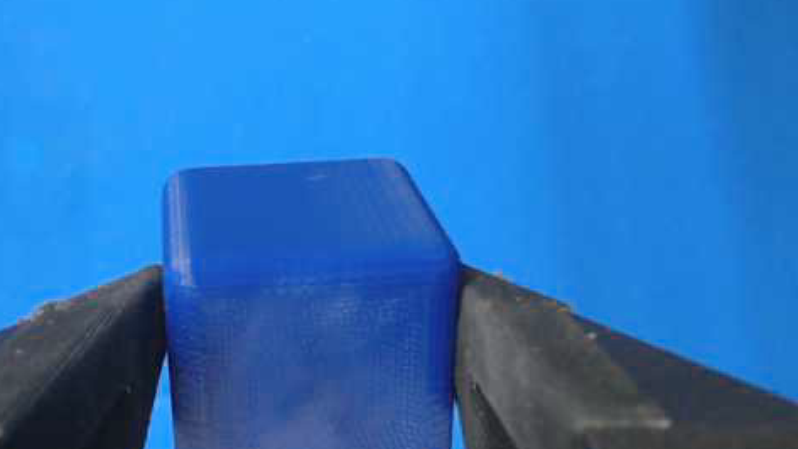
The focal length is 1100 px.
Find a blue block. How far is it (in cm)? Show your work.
Position in the image: (311, 274)
Edges: (167, 335), (455, 318)
Size in pixels = √((455 − 167)² + (335 − 318)²) = 289 px
Physical size ≈ 3.6 cm
Depth = focal length × physical size / size in pixels = 1100 × 3.6 / 289 = 13.7 cm
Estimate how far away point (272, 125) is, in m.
0.415
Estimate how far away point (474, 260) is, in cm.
41.7
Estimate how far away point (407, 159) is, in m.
0.424
